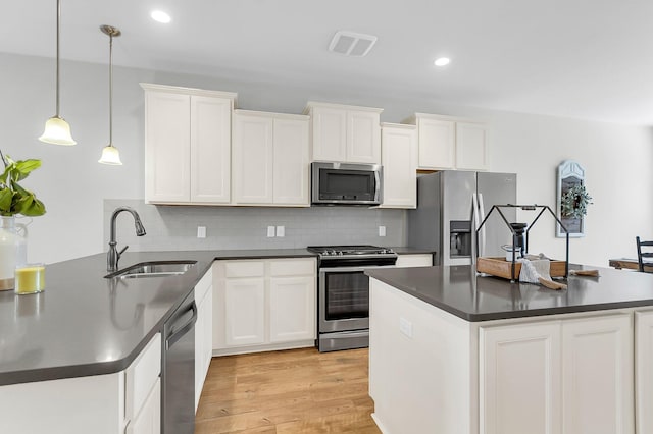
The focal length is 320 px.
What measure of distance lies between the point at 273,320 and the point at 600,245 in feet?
17.0

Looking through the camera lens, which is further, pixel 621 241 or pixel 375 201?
pixel 621 241

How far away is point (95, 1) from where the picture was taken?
2221 millimetres

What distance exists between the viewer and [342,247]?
11.8ft

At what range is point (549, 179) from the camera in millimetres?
4691

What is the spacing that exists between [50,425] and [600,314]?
5.93ft

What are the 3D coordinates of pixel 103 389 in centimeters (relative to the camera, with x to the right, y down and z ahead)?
(-51, 40, 73)

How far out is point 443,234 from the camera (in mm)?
3350

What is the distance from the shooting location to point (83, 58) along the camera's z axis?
3.08m

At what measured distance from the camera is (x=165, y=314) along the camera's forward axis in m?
1.11

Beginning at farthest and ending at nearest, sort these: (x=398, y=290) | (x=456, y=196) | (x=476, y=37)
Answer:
(x=456, y=196)
(x=476, y=37)
(x=398, y=290)

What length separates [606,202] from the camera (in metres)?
4.99

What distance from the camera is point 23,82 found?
9.89 feet

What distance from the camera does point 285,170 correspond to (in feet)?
10.9

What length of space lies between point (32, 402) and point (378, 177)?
316 cm

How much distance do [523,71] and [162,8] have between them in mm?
3427

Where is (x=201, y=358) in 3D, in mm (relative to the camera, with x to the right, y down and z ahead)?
(-836, 946, 2113)

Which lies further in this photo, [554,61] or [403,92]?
[403,92]

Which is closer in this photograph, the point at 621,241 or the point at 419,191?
the point at 419,191

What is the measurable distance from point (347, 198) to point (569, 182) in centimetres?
369

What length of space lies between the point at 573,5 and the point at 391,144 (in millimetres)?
1852

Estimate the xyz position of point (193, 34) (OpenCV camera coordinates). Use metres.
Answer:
(-1.11, -1.52, 2.62)

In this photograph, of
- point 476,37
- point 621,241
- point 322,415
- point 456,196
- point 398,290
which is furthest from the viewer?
point 621,241
